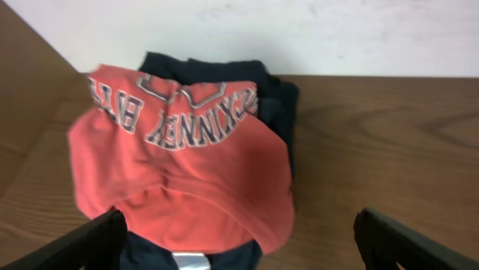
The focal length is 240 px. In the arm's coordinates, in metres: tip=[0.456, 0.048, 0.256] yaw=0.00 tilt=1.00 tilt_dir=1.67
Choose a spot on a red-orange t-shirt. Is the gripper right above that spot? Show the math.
Red-orange t-shirt: at (179, 172)
Where the gripper would land: (265, 258)
Error right in the image: about -0.094 m
Error up in the image: about 0.088 m
Image right, in the arm's axes = (cos(yaw), sin(yaw)) = (cos(0.00), sin(0.00)) = (1.000, 0.000)
Image up, in the arm's axes = (-sin(yaw), cos(yaw)) = (0.000, 1.000)
Move = error right * image right + error up * image up = -0.094 * (1.000, 0.000) + 0.088 * (0.000, 1.000) = (-0.094, 0.088) m
Target = tip + move = (0.456, 0.048) + (-0.094, 0.088) = (0.362, 0.136) m
Distance to move = sqrt((-0.094)^2 + 0.088^2) = 0.129 m
Lined up (within 0.02 m)? 0.129 >= 0.02, so no
